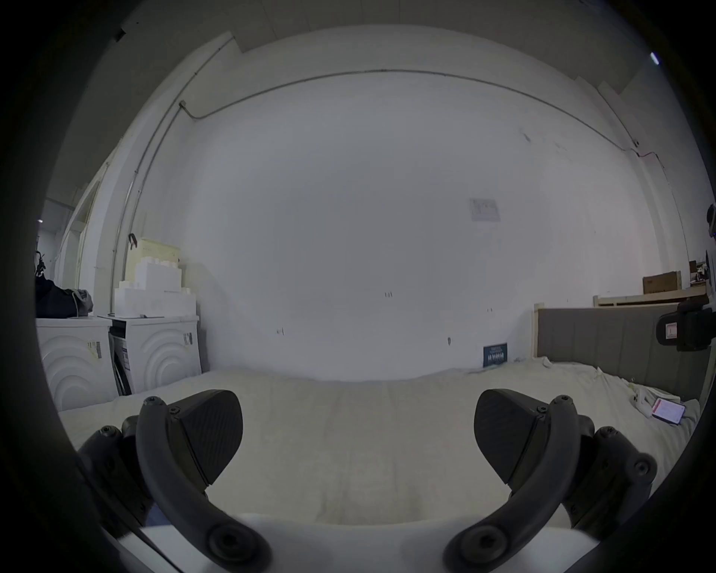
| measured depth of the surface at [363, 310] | 1167 mm |
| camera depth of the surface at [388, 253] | 1184 mm |
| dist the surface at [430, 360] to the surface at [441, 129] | 1628 mm |
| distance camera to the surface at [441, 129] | 1231 mm |
